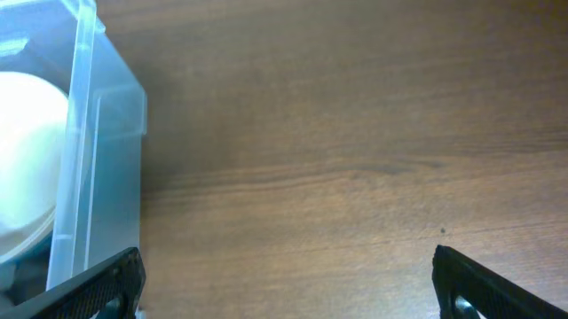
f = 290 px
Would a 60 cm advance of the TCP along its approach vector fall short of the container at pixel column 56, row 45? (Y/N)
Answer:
N
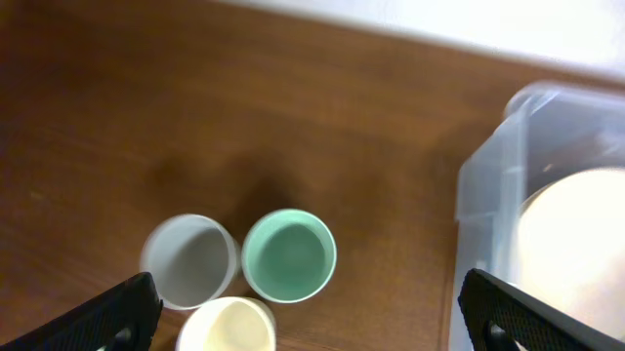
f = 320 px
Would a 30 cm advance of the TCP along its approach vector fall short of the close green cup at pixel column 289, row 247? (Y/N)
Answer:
N
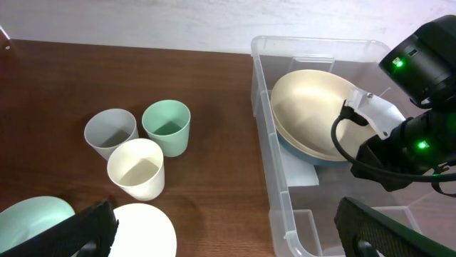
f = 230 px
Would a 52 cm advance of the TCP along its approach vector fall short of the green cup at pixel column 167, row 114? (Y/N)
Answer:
N
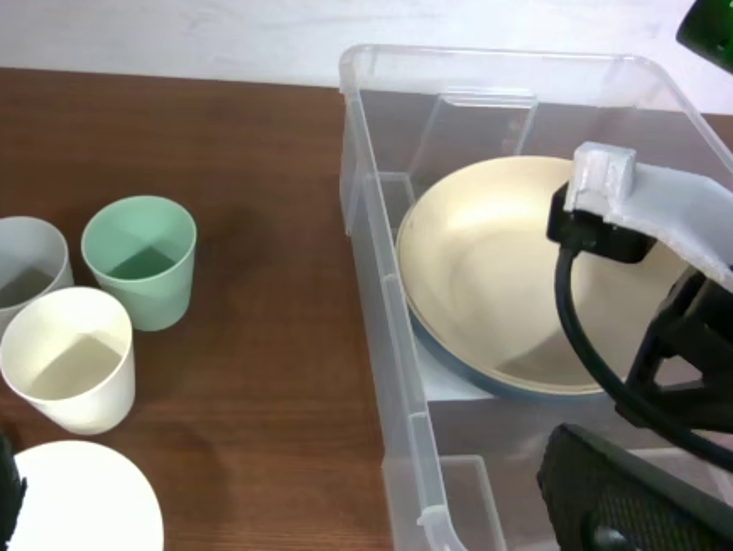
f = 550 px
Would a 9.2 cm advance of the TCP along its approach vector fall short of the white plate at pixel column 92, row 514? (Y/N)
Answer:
Y
